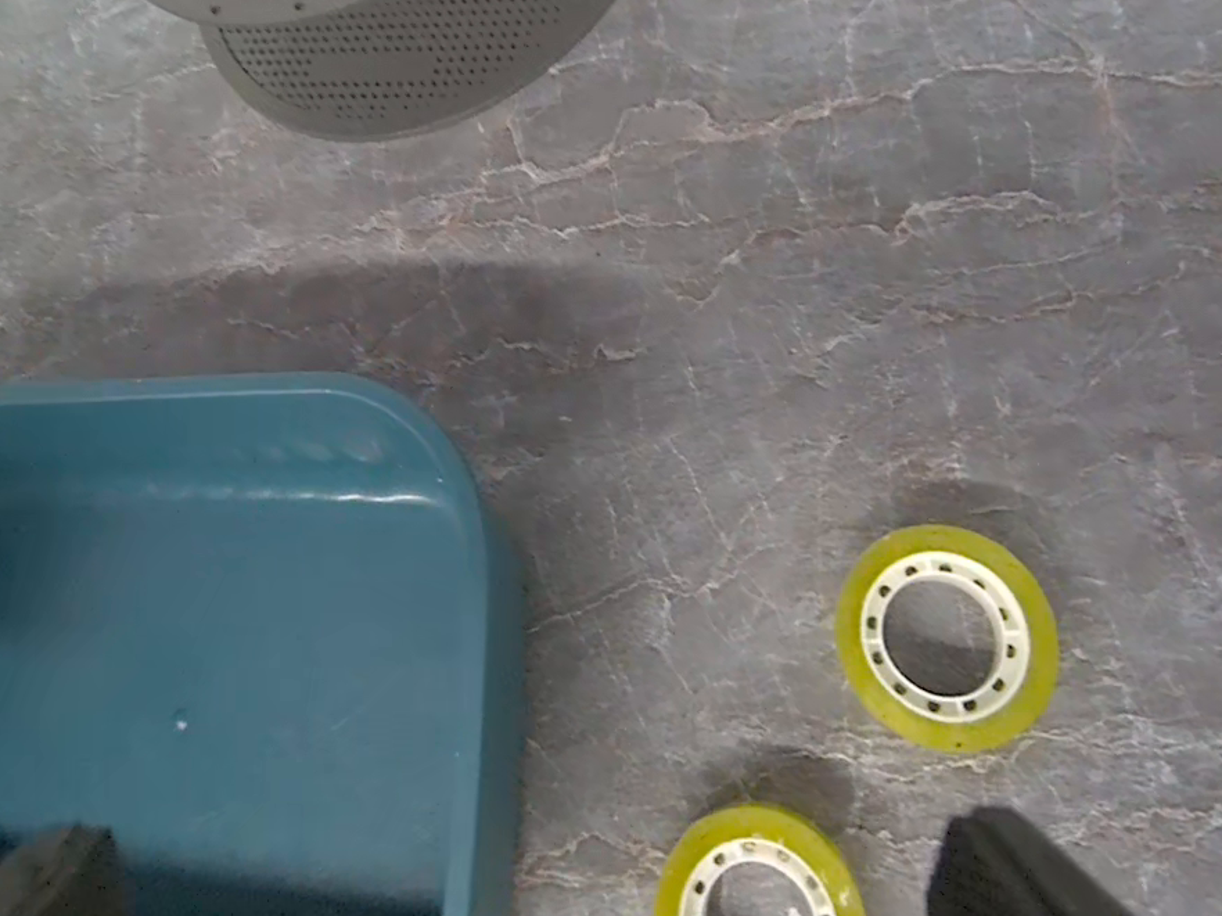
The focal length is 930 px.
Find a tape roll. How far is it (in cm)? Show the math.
Location: (928, 555)
Opposite edges: (900, 735), (996, 544)
Size in pixels = √((996 - 900)² + (735 - 544)²) = 214 px
Physical size ≈ 4.7 cm
Distance = focal length × physical size / size in pixels = 930 × 4.7 / 214 = 20.4 cm
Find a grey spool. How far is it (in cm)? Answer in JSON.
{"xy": [402, 64], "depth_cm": 33.8}
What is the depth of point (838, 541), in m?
0.247
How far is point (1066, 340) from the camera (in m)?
0.244
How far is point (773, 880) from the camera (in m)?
0.229
